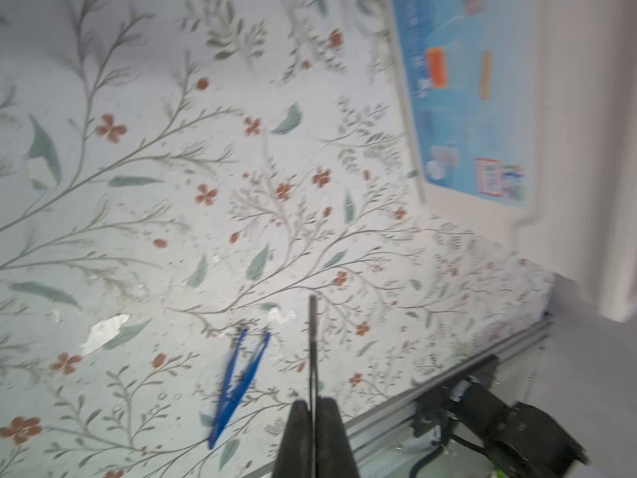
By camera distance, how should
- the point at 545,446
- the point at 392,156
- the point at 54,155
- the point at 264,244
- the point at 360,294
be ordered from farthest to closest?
the point at 545,446, the point at 360,294, the point at 392,156, the point at 264,244, the point at 54,155

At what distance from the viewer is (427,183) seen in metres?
0.30

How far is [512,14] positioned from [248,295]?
0.24 m

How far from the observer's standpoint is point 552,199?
0.641 feet

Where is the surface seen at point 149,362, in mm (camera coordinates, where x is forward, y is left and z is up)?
(224, 123, -84)

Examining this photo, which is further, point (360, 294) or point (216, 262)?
point (360, 294)

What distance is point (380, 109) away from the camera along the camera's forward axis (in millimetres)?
267

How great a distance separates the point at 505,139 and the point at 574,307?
0.60 m

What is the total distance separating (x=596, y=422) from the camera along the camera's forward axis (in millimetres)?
610

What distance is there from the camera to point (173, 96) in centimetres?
18.5

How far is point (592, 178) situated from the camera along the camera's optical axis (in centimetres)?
16.7

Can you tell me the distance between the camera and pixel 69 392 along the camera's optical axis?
201 millimetres

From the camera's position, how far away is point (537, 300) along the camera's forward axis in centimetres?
57.7

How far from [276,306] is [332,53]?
19.4 centimetres

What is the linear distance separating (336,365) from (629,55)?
304mm

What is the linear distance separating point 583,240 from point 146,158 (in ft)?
0.89

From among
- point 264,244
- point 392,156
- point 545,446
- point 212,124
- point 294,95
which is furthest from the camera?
point 545,446

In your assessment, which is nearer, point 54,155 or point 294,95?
point 54,155

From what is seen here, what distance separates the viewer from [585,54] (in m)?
0.14

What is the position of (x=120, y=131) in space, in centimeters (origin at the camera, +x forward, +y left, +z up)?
(17.6, 11.3, 5.8)

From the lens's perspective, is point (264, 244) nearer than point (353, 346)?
Yes

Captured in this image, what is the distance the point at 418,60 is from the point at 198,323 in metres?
0.25

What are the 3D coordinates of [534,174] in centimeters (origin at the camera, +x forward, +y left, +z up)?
(19.7, -13.8, 3.9)
